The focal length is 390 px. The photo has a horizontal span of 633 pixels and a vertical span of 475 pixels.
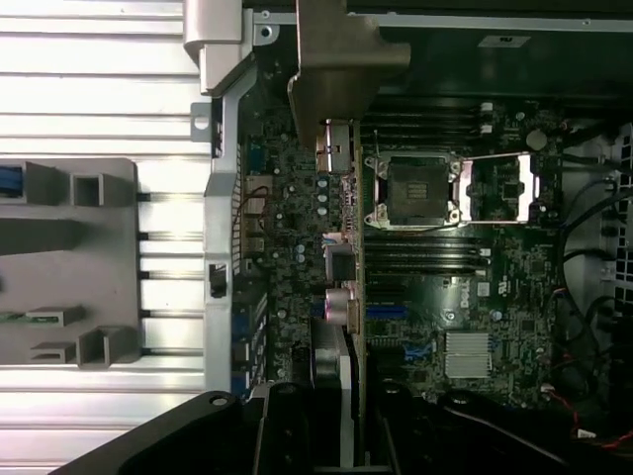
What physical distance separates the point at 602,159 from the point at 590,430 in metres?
0.265

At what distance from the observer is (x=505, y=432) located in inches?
3.40

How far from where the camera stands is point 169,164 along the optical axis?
392mm

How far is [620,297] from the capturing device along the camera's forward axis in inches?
14.92

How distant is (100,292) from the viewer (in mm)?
392

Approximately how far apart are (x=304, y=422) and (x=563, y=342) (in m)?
0.388

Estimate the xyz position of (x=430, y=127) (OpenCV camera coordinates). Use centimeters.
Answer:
(11.0, -11.0, 37.0)

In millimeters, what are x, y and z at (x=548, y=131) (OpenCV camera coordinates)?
(225, -107, 373)

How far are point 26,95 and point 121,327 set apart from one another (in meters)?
0.253

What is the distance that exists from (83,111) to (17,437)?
1.129ft

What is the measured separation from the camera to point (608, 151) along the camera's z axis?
39.0cm

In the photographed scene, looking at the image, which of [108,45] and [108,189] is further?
[108,45]

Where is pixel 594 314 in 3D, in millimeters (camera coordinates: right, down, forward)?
(275, 71, 380)

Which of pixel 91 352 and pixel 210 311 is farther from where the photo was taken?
pixel 91 352

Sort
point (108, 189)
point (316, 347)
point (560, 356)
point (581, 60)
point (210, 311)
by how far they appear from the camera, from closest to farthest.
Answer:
point (316, 347), point (210, 311), point (581, 60), point (108, 189), point (560, 356)

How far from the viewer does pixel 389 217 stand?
373 millimetres

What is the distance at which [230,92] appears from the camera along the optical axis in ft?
0.782

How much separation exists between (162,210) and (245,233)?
10.1 centimetres

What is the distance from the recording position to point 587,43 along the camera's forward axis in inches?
9.72

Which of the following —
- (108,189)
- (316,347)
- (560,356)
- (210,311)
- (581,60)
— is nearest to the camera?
(316,347)

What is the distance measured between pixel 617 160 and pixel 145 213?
1.565ft

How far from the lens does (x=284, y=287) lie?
37.9 centimetres

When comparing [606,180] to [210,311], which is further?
[606,180]
